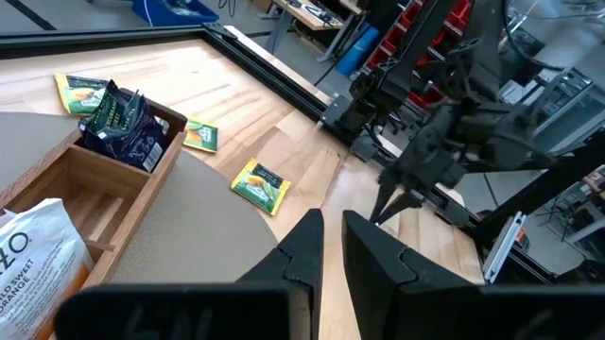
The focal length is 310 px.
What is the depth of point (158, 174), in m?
0.266
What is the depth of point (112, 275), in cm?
22.7
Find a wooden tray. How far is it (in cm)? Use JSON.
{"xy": [106, 190], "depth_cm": 27.3}
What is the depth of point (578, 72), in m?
3.693
